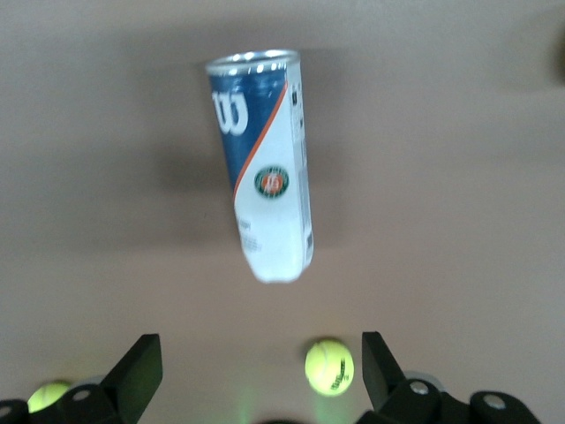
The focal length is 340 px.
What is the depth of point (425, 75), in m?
0.305
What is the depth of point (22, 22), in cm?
29.5
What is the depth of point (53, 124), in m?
0.342
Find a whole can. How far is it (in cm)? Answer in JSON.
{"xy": [261, 164], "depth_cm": 28.3}
